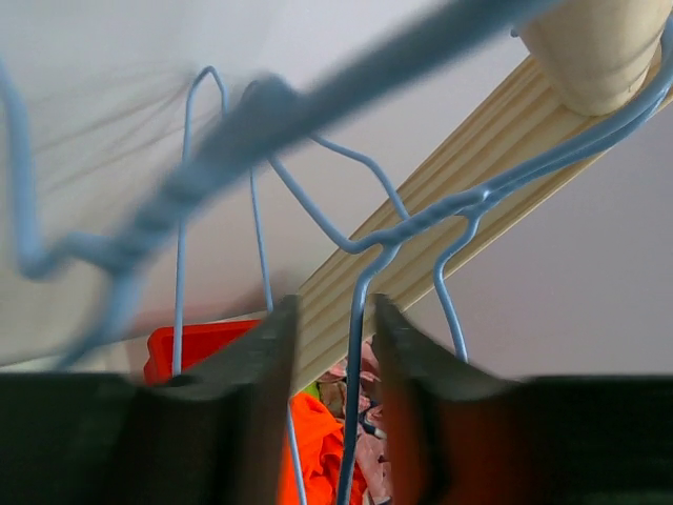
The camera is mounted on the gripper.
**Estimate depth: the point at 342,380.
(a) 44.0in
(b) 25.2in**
b

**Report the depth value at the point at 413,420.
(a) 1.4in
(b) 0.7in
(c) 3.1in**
c

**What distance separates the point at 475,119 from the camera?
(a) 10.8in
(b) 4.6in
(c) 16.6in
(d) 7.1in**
d

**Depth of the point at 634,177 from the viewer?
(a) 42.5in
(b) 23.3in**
b

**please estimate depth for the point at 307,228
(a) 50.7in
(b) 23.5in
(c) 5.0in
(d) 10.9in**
b

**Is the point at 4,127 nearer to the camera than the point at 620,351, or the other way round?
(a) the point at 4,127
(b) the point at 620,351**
a

